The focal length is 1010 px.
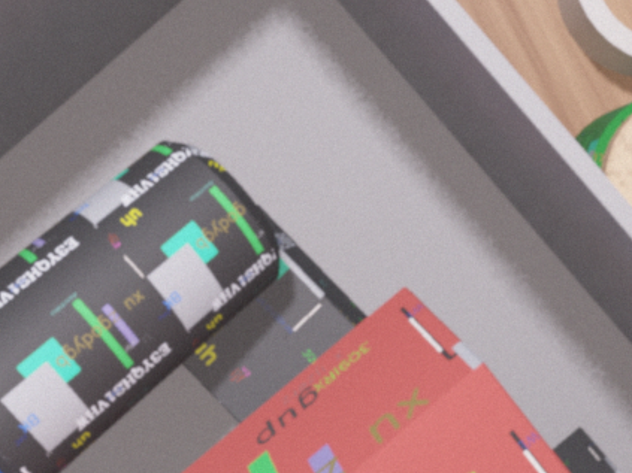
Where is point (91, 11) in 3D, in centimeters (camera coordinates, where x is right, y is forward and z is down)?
(-9.6, 44.0, -9.7)

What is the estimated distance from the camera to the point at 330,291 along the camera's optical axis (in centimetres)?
46.6

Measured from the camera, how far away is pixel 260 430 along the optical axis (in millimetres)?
339

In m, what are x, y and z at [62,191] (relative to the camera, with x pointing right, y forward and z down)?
(-0.129, 0.522, -0.023)

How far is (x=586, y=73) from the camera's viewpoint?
0.503 meters

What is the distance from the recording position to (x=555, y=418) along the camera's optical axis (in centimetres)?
50.7

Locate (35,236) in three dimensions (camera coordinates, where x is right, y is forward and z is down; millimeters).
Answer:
(-143, 523, 0)

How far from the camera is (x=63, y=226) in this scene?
374mm

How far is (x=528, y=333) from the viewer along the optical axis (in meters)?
0.506

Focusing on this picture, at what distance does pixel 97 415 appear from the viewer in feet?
1.186

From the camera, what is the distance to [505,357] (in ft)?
1.665

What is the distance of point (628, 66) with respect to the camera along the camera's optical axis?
478 millimetres
